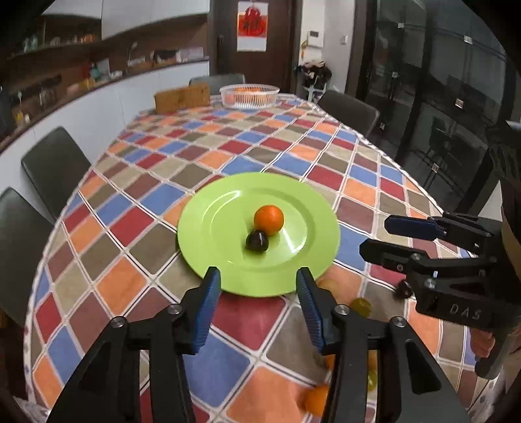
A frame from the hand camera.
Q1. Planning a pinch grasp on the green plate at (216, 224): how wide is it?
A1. 212 mm.

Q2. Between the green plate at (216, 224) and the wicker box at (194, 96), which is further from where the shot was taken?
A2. The wicker box.

